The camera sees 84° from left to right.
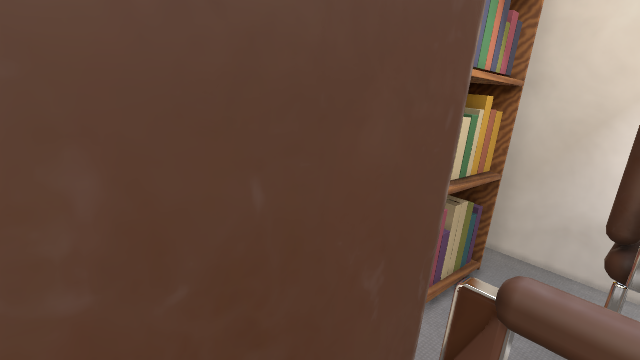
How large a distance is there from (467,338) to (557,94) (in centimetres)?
200.9

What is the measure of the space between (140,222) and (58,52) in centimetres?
5.9

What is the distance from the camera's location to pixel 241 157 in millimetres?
152

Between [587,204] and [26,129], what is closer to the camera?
[26,129]

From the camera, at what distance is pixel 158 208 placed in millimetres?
133

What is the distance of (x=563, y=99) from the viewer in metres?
1.90

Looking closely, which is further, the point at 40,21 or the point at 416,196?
the point at 416,196

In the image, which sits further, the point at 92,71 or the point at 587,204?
the point at 587,204

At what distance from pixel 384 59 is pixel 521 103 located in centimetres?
218.2

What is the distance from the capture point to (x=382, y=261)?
10.13 inches

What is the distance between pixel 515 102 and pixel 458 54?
1725 mm

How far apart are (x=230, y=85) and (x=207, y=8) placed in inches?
1.09

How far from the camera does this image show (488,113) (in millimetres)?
1604

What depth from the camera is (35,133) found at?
102mm

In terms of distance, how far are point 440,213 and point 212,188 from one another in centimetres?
22.0

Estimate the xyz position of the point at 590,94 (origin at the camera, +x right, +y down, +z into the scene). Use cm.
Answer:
(137.1, -43.3, 181.1)

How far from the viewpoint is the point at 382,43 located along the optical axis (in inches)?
7.73

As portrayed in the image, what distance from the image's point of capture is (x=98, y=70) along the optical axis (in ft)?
0.36

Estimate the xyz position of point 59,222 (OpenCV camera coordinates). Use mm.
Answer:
(-82, 13, 112)

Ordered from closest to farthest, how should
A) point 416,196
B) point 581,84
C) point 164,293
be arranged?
1. point 164,293
2. point 416,196
3. point 581,84

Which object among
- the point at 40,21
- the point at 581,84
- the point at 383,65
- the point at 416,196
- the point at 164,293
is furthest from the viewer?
the point at 581,84

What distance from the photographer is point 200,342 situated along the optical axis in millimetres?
162

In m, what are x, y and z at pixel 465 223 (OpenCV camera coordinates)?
(0.713, 0.213, 1.753)
